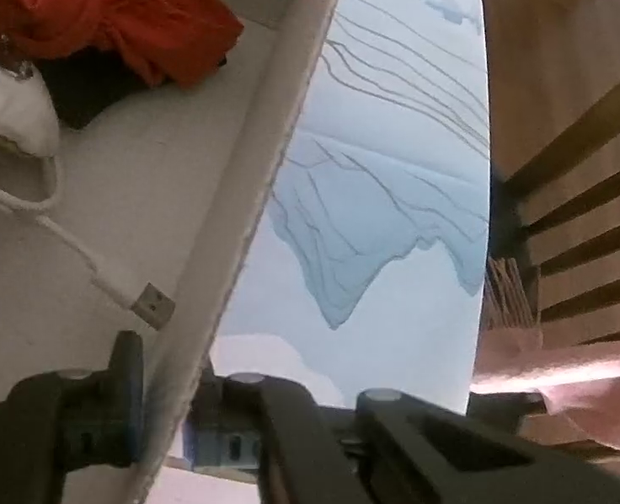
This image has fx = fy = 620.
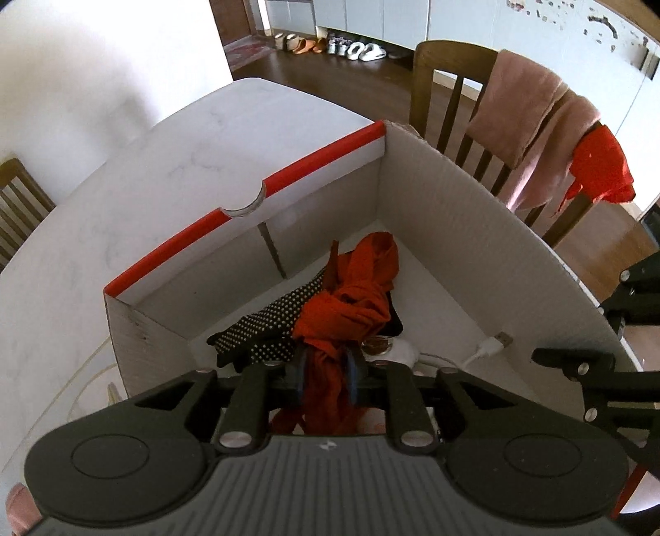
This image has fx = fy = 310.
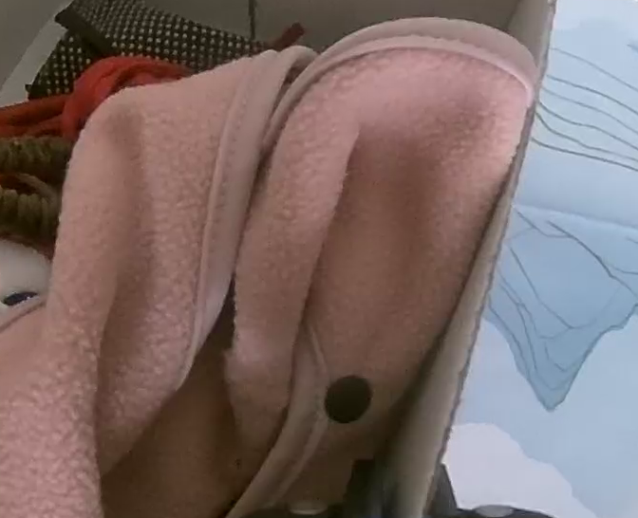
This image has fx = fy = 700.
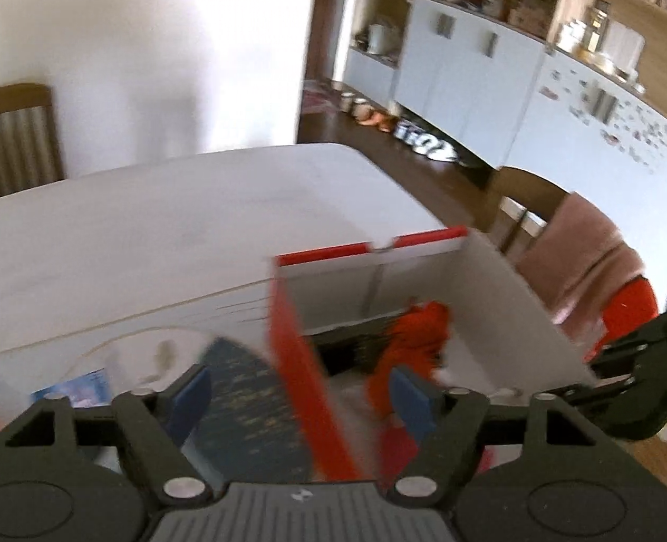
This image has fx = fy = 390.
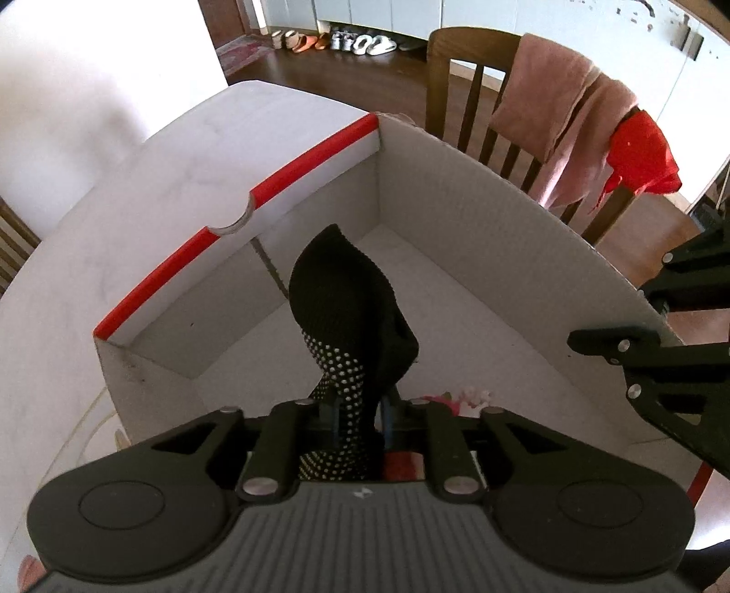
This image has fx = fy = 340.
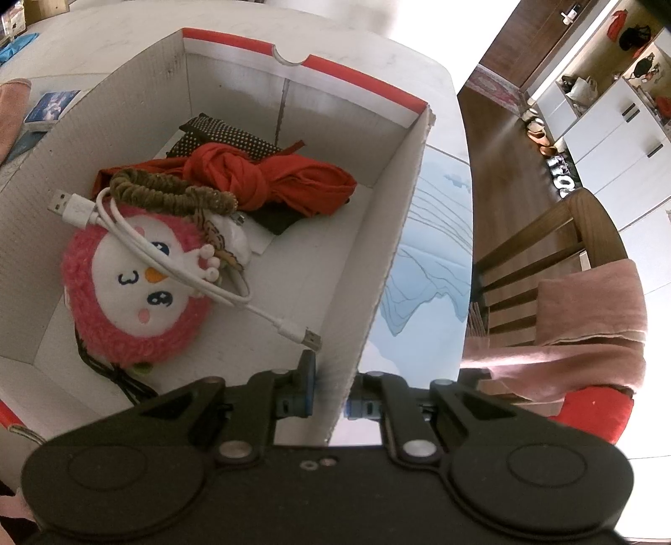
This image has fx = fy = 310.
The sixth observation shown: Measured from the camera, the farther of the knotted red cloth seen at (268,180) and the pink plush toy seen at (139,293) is the knotted red cloth.
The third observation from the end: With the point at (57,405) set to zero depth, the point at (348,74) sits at 111 inches.
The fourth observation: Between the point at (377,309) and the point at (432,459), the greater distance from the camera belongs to the point at (377,309).
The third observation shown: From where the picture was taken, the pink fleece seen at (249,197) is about 6 inches away.
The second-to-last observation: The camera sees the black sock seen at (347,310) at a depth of 5 inches.
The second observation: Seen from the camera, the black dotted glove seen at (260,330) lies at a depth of 7 inches.
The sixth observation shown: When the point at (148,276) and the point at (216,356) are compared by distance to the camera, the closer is the point at (148,276).
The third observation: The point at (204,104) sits 6 inches from the camera.
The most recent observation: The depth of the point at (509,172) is 61 inches.
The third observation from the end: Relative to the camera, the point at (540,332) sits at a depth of 12 inches.
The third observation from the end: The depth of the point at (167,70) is 41 inches.
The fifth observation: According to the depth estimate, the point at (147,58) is 28 inches from the camera.
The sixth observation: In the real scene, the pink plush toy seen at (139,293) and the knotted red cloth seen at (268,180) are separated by 4 inches, point to point.
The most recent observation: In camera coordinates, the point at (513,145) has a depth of 67 inches.
